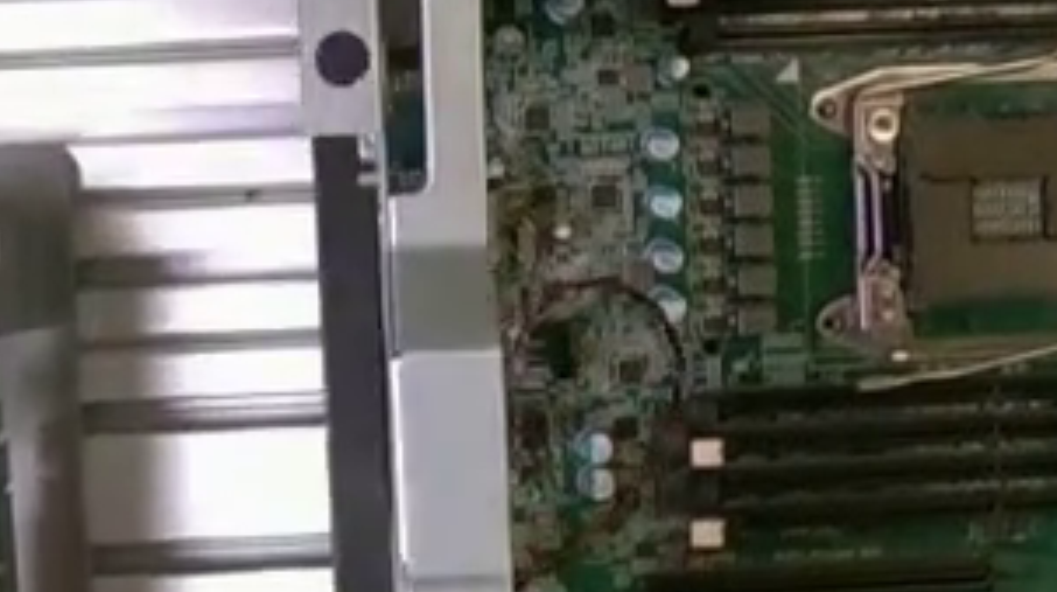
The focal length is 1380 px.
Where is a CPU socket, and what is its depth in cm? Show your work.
Location: (1009, 176)
Opposite edges: (983, 69), (999, 345)
Apparent size = √((999 - 983)² + (345 - 69)²) = 276 px
Actual size ≈ 7.2 cm
Distance = focal length · actual size / apparent size = 1380 · 7.2 / 276 = 36.0 cm
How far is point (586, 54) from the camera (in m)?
0.357
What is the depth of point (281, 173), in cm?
37.4
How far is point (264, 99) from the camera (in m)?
0.373
